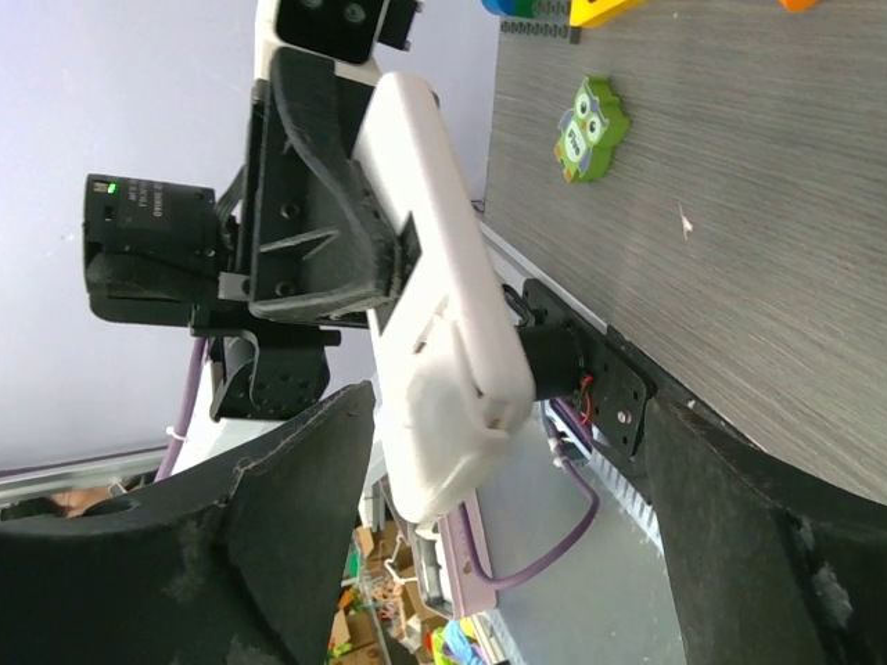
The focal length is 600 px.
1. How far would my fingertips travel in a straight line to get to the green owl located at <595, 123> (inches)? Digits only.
12.8
